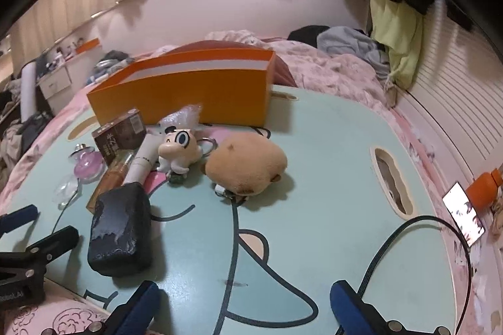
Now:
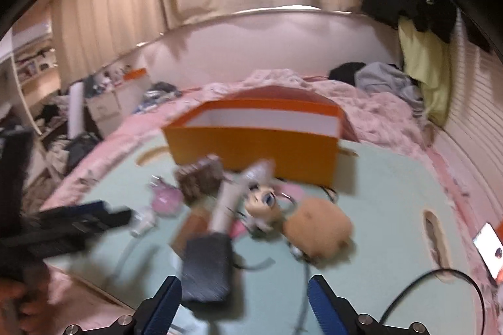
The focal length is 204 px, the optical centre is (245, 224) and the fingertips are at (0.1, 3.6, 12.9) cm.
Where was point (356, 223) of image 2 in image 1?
[291, 158]
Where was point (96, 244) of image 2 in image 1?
[25, 223]
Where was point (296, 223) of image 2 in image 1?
[217, 158]
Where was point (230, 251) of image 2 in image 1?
[143, 201]
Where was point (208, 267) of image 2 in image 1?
[116, 220]
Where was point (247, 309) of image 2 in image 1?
[168, 267]
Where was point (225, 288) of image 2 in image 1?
[133, 241]
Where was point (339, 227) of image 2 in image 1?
[268, 157]
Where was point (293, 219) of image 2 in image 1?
[213, 155]
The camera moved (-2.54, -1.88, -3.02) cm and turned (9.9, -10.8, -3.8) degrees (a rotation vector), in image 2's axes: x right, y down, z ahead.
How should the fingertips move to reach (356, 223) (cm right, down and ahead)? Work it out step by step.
Match in image 1: (291, 158)
Lens distortion: too large to triangulate
Depth ≈ 18.3 cm
Right of the camera ≈ 11.2 cm
Down from the camera ≈ -0.1 cm
From the fingertips = (right, down, depth) - fingertips = (11.2, -0.1, 18.3) - (0.1, 3.6, 12.9) = (11.1, -3.7, 5.4) cm
Between the fingers? no
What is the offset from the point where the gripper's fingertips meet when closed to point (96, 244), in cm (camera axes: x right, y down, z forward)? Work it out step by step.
Match in image 1: (25, 223)
Lens distortion: too large to triangulate
Depth ≈ 18.6 cm
Right of the camera ≈ -16.8 cm
Down from the camera ≈ 2.3 cm
From the fingertips = (right, down, depth) - fingertips = (-16.8, 2.3, 18.6) - (0.1, 3.6, 12.9) = (-16.9, -1.3, 5.7) cm
Between the fingers? no
